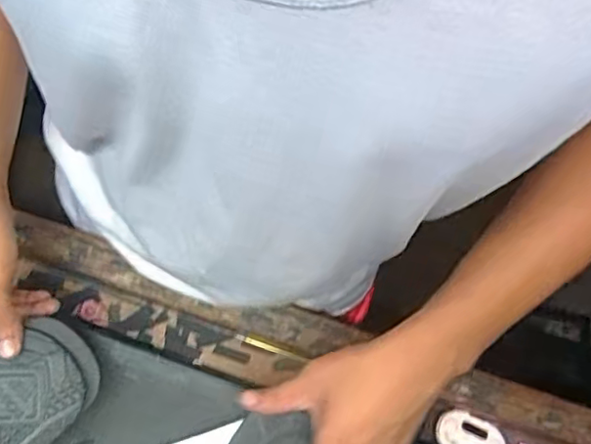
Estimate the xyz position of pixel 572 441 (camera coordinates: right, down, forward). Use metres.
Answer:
(0.241, 0.199, 0.566)

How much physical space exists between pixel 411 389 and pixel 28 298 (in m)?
0.30

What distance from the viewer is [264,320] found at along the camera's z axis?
53.9cm

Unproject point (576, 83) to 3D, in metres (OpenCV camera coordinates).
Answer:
(0.100, -0.048, 0.254)

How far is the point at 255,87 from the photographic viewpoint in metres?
0.27

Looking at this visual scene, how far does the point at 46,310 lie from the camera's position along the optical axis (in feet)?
1.44

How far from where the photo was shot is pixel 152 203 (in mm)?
395

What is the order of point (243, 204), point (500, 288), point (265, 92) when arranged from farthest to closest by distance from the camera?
point (500, 288)
point (243, 204)
point (265, 92)

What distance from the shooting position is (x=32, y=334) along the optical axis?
40.9cm

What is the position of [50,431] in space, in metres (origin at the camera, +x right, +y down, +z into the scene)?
(-0.182, 0.156, 0.405)

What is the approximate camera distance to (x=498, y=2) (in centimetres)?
21.8

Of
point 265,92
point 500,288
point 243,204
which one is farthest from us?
point 500,288

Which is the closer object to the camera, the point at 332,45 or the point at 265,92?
the point at 332,45

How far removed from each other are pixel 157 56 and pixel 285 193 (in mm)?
103

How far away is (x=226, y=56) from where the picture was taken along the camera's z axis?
0.26m

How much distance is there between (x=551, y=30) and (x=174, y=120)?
0.531ft

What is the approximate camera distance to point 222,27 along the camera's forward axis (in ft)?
0.80

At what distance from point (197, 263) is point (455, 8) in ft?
0.88

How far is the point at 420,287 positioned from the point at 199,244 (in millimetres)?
358

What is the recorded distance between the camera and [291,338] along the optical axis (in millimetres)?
534

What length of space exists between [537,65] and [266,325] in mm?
348
